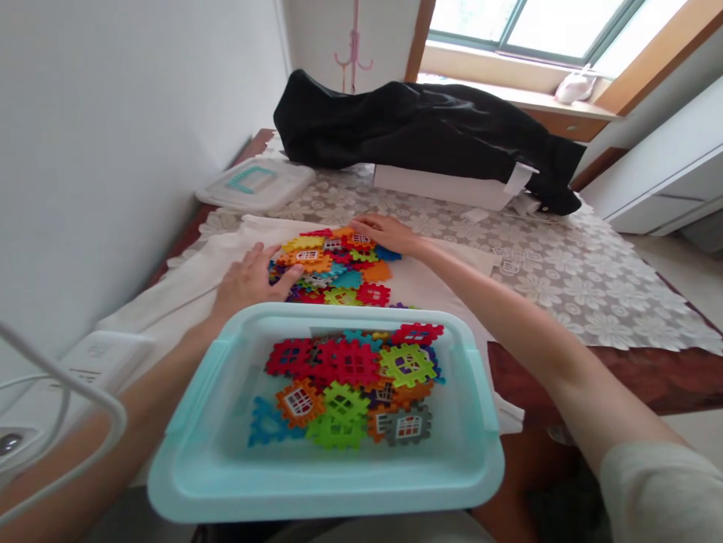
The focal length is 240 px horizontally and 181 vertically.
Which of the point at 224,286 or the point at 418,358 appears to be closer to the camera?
the point at 418,358

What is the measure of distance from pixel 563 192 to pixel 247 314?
28.29 inches

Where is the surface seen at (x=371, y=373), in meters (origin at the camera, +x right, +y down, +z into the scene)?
(0.011, 0.141, 0.254)

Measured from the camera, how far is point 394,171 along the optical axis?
1.902ft

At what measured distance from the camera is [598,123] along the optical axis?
1541mm

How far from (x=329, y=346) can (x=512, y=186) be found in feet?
1.745

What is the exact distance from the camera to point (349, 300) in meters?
0.378

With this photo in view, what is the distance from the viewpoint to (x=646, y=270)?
1.637 feet

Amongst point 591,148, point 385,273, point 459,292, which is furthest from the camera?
point 591,148

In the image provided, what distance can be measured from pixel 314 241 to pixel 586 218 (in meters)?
0.765

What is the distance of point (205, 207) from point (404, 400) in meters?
0.563

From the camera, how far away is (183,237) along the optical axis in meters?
0.456

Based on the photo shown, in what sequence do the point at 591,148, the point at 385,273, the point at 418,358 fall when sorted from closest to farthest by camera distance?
the point at 418,358, the point at 385,273, the point at 591,148

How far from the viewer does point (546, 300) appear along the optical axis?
1.366ft

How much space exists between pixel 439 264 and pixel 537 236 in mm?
383

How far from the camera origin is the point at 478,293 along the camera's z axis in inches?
11.83

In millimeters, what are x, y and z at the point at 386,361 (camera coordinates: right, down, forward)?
(28, 127, 255)

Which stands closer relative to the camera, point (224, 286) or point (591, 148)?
point (224, 286)

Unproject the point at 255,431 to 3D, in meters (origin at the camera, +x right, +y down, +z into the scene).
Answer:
(-0.110, 0.223, 0.269)

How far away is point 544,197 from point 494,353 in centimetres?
49.4

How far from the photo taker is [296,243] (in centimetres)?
41.8

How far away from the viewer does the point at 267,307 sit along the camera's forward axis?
244 mm
